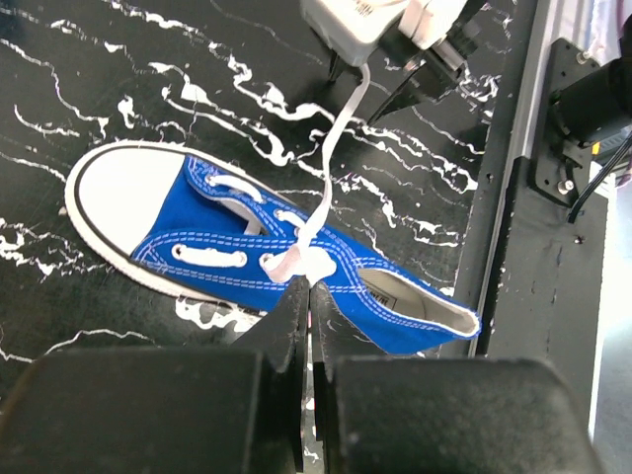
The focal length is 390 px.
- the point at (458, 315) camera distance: 23.5cm
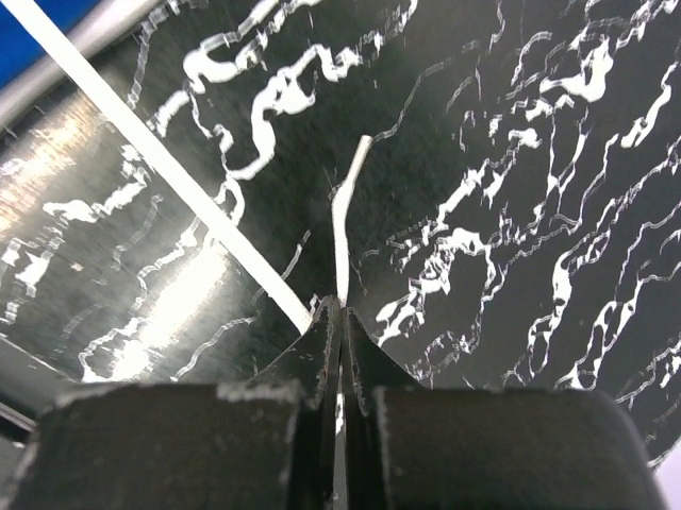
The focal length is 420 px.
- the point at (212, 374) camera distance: 24.6cm
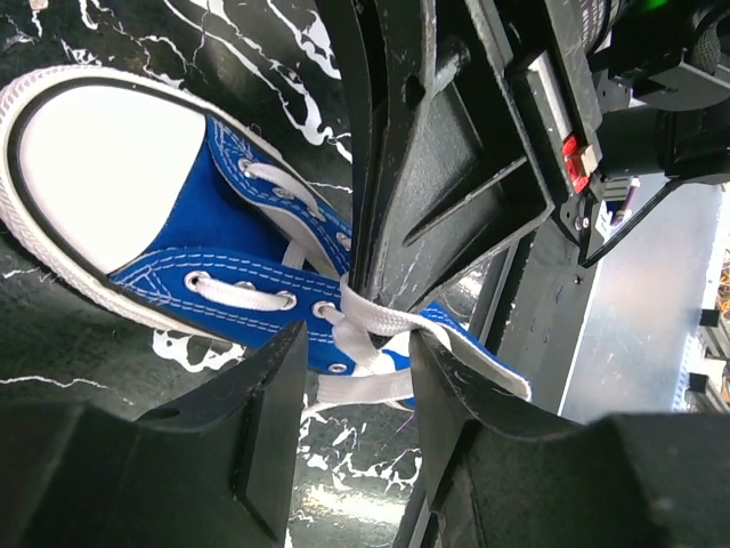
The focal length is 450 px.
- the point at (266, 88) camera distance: 22.0cm
